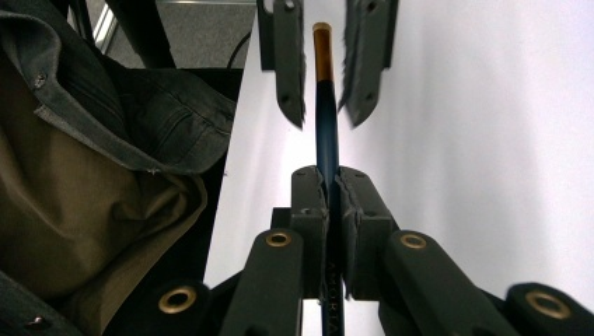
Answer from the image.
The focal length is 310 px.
Give the depth of the dark brush handle near column 325, row 118 relative to the camera. Answer in a sentence. I'd say 11.1 centimeters.
Tell me how far into the scene the surface at column 342, row 140 sits, measured from the camera. Tell me briefly. 22.7 centimeters.
The surface at column 345, row 207 is it farther from camera than the surface at column 67, row 317? No.
I need the actual distance from the surface at column 342, row 140 to the dark brush handle near column 325, row 118, not the on-screen one. Answer in a sentence. That's roughly 11.8 centimeters.
17 centimeters: is the surface at column 114, row 171 farther than that from the camera? Yes.
Distance of the surface at column 114, row 171 relative to the surface at column 273, row 193? Answer in a sentence. That's roughly 17.2 centimeters.
depth of the surface at column 472, row 100 relative to the surface at column 541, row 224, how much more
Tell me briefly. 3.5 centimeters more distance.
